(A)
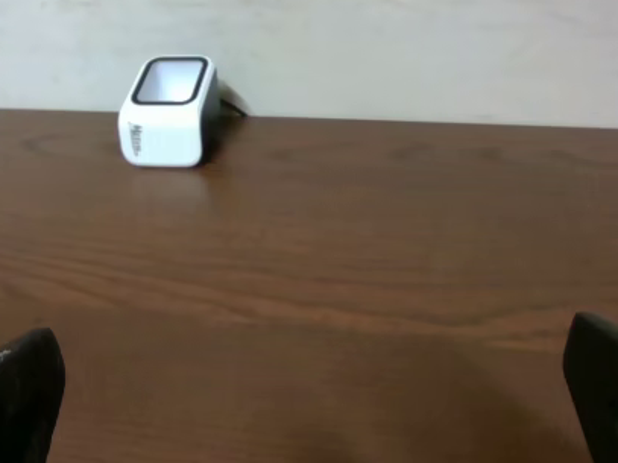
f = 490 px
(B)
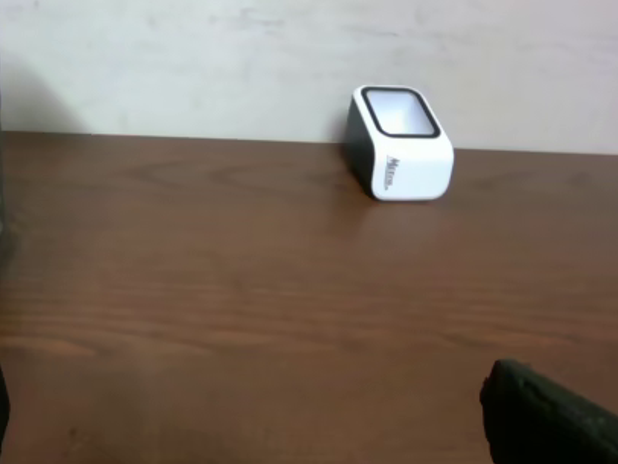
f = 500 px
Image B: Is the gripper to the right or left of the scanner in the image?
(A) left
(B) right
(A) left
